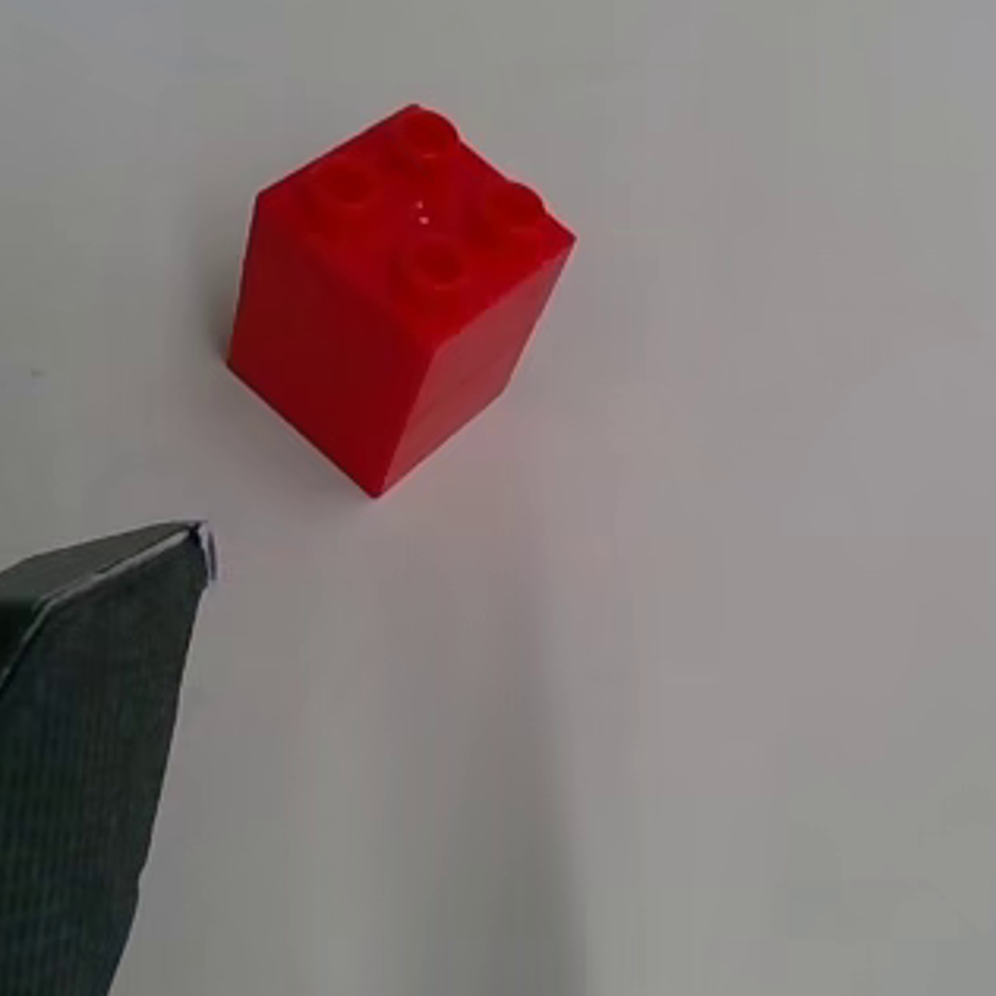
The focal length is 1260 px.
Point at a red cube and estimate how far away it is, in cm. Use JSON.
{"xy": [401, 266], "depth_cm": 15.0}
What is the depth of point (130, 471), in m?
0.17
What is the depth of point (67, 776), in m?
0.07
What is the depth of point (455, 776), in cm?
15.6
